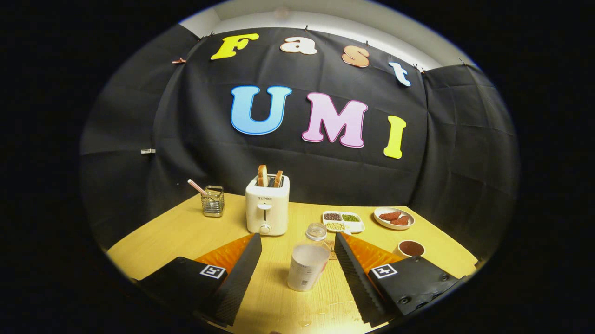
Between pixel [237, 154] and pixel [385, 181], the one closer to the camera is pixel [237, 154].
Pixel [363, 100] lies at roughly 0.738 meters from the camera.
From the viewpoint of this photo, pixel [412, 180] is 0.901 meters away.
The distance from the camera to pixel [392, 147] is 0.812 meters.
